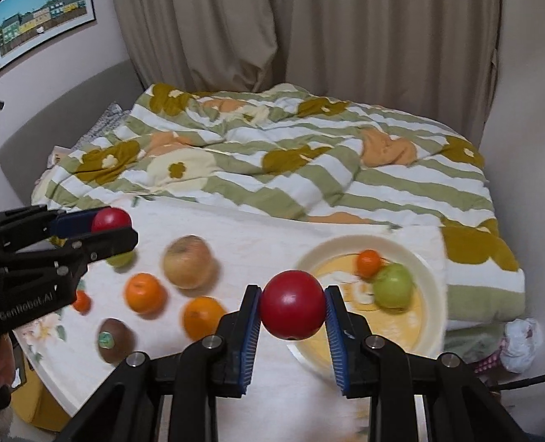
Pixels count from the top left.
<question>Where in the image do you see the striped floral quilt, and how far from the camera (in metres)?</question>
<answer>(290, 154), 0.782 meters</answer>
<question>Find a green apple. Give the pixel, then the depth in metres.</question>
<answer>(393, 287), 0.252 meters</answer>
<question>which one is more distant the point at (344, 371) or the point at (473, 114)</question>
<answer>the point at (473, 114)</answer>
